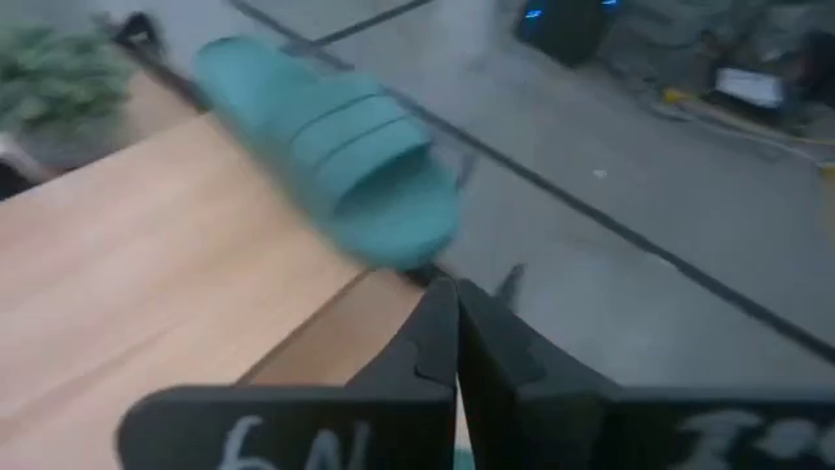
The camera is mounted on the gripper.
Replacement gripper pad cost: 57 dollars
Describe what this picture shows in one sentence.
A blurry view past dark gripper fingers shows a teal slide sandal at the edge of a light wooden surface, with a green plant at the left and a grey floor beyond.
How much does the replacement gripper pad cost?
The replacement gripper pad costs 57 dollars.
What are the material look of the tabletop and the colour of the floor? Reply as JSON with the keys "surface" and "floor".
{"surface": "light wood", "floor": "grey"}
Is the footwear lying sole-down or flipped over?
It is lying sole-down, with its strap on top.
Is the teal slide at (342, 149) less than 11 inches from where the fingers end? Reply YES or NO.
YES
